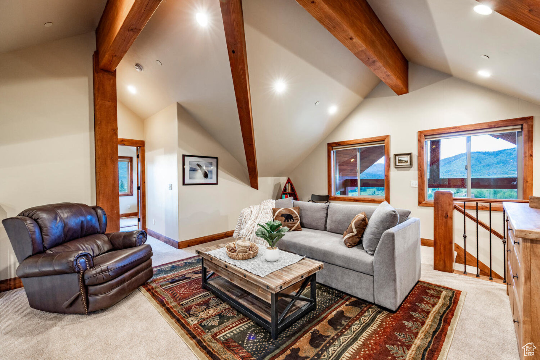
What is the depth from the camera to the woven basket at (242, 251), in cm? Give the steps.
Opposite edges: (226, 251), (258, 248)
Physical size parallel to the image plane ≈ 31.4 cm
Size in the image = sqrt((258 - 226)^2 + (251 - 248)^2) = 32 px
Focal length ≈ 230 px
Distance from the camera = focal length * physical size / size in the image = 230 * 31.4 / 32 = 225.7 cm
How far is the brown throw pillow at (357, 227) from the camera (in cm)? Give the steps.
Opposite edges: (366, 214), (345, 245)
Physical size parallel to the image plane ≈ 41.6 cm
Size in the image = sqrt((366 - 345)^2 + (245 - 214)^2) = 37 px
Distance from the camera = focal length * physical size / size in the image = 230 * 41.6 / 37 = 258.6 cm
